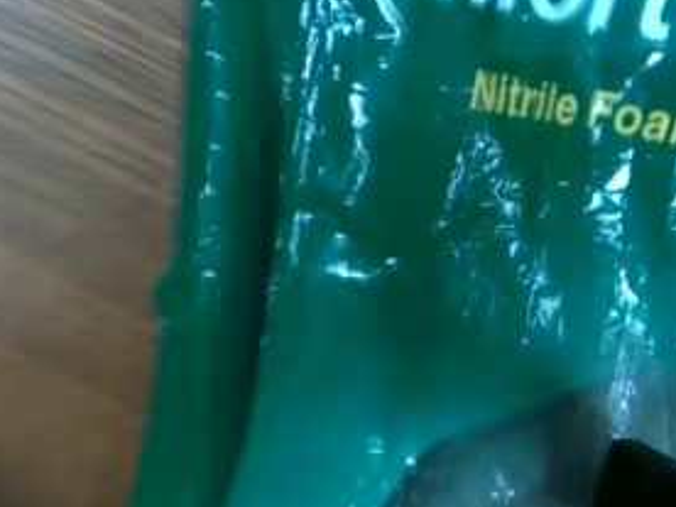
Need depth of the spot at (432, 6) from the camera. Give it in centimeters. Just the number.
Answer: 9.5
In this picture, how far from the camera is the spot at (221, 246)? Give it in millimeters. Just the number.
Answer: 98
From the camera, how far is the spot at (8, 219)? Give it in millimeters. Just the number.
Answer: 106
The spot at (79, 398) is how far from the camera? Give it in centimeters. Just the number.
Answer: 11.2
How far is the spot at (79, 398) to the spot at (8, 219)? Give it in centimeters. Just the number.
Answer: 2.8
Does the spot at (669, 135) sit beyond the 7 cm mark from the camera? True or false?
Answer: True.
